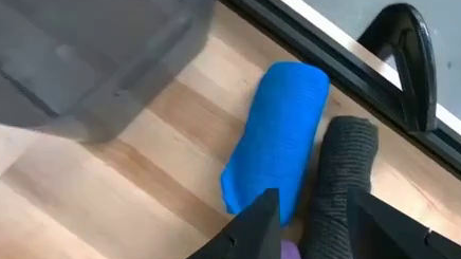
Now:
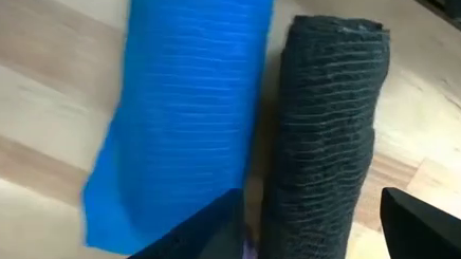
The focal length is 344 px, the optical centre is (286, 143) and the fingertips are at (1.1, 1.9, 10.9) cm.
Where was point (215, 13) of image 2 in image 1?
[295, 105]
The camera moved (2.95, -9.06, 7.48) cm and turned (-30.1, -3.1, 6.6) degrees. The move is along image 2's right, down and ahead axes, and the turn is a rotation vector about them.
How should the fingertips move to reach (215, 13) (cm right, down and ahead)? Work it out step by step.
Match in image 1: (295, 105)
Lens distortion: small
With the camera's turn undone = (295, 105) rotated by (30.1, 3.1, -6.6) degrees = (301, -113)
Parallax in y = -113 - 13 = -126 px
Pixels from centre = -113 - 143 = -256 px
Depth = (focal length · move down - pixels from centre · move ahead) / parallax = (344 · (-9.06) - (-256) · 7.48) / (-126) = (-3116.64 - (-1914.88)) / (-126) = -1201.76 / (-126) = 9.5 cm
Right of the camera = (x - centre x) · depth / focal length = (215 - 286) · 9.5 / 344 = -2.0 cm
Down from the camera = (y - centre y) · depth / focal length = (13 - 143) · 9.5 / 344 = -3.6 cm
Offset = (right, down, depth) - fingertips = (-2.0, -3.6, 9.5) - (1.1, 1.9, 10.9) = (-3.1, -5.5, -1.4) cm
Is that point where the fingertips would close? no
